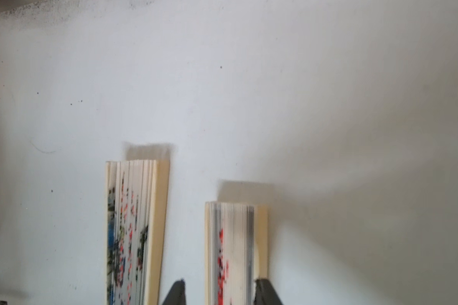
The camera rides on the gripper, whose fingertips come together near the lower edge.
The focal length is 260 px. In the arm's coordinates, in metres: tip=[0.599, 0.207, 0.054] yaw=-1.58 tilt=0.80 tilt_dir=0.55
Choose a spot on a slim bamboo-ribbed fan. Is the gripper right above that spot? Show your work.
Slim bamboo-ribbed fan: pixel (236, 263)
Spot straight below the gripper: (249, 278)
Gap right in the image ≈ -0.006 m
Gap up in the image ≈ 0.005 m
Image right, in the arm's axes = (cos(yaw), sin(yaw)) = (cos(-1.58), sin(-1.58)) = (-0.009, -1.000)
Image up, in the arm's axes = (-sin(yaw), cos(yaw)) = (1.000, -0.009)
Move = gap right × image right + gap up × image up = -0.006 × (-0.009, -1.000) + 0.005 × (1.000, -0.009) = (0.005, 0.006) m
New position = tip + move = (0.599, 0.207) + (0.005, 0.006) = (0.604, 0.213) m
Length of the move = √(0.005² + 0.006²) = 0.008 m
Lined up (within 0.02 m)? 0.008 < 0.02, so yes
